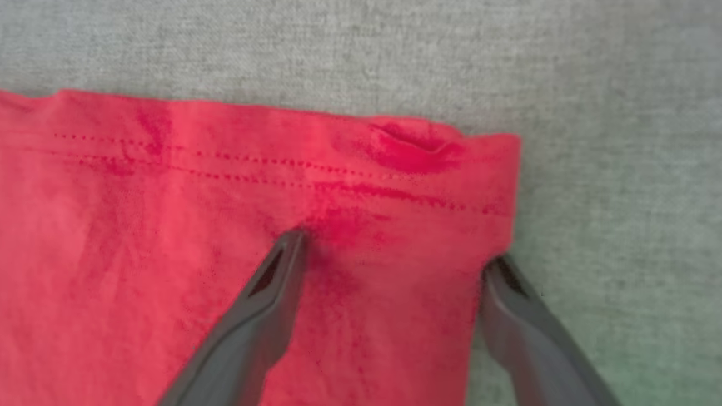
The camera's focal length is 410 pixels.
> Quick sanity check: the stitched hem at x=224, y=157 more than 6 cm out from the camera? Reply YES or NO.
YES.
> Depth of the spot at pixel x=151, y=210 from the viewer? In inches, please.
4.5 in or so.
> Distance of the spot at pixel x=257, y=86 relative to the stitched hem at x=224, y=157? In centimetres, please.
I get 2.3 cm.
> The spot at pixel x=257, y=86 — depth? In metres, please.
It's 0.116 m away.
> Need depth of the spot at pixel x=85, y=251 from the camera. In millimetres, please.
Its depth is about 119 mm.
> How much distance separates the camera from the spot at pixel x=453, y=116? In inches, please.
It's about 3.9 in away.
